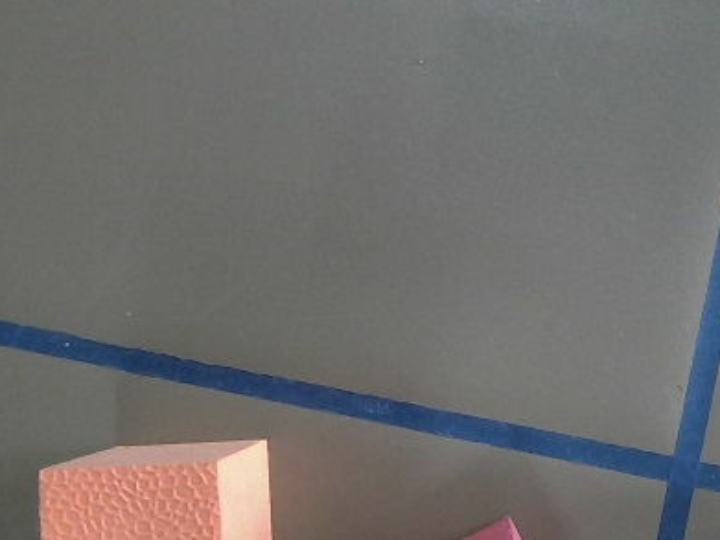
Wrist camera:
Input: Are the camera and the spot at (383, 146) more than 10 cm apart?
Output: Yes
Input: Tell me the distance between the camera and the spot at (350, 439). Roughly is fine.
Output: 33 cm
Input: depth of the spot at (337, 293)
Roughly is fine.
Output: 33 cm
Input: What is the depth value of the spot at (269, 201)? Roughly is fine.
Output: 34 cm
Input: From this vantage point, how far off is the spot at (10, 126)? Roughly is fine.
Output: 36 cm
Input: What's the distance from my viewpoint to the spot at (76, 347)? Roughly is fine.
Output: 35 cm
